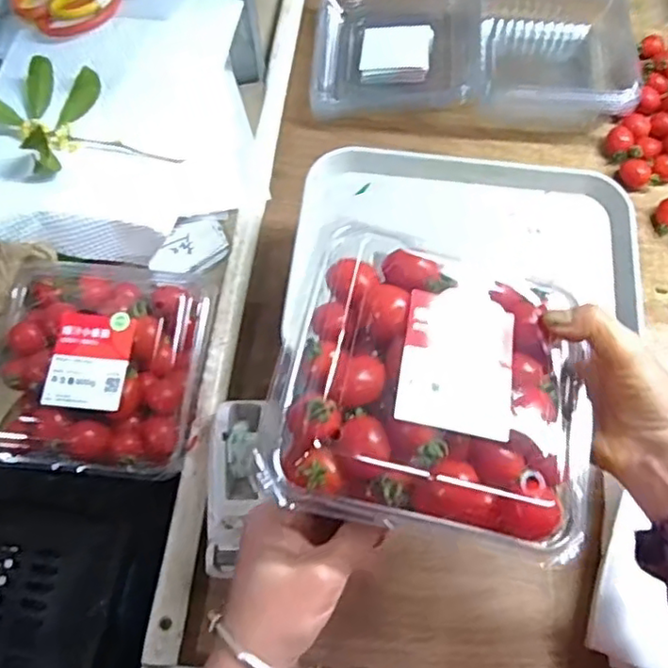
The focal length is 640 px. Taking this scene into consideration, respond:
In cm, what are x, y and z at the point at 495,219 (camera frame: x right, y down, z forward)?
(14.4, -10.3, 55.9)

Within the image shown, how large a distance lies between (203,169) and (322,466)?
39.2cm

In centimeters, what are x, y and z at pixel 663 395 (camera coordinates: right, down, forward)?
(18.5, 3.4, 34.8)

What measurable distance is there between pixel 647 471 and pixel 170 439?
36.1 centimetres

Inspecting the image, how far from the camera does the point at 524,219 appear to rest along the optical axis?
0.55 metres

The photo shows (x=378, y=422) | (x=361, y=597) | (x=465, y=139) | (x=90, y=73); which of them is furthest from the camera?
(x=465, y=139)

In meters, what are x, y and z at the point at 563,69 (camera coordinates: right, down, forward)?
(0.282, -0.325, 0.754)

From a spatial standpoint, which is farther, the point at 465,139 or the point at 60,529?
the point at 465,139

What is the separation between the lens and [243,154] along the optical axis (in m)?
0.66

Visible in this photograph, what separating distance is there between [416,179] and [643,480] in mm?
323

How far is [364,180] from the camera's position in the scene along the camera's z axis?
56.6 cm

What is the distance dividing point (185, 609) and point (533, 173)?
46.8cm

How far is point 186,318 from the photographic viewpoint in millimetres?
556

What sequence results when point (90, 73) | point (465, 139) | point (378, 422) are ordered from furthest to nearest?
1. point (465, 139)
2. point (90, 73)
3. point (378, 422)

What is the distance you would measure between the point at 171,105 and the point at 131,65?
0.05 metres

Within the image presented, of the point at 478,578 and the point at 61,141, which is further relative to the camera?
the point at 61,141

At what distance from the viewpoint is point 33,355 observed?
1.792 feet

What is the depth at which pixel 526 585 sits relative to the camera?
535 millimetres

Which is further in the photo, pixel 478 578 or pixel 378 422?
pixel 478 578

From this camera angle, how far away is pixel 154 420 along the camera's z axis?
1.765 ft

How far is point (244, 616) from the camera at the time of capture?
0.35m

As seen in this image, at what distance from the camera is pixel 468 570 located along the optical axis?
0.54m

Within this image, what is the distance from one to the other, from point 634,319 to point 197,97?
17.64 inches
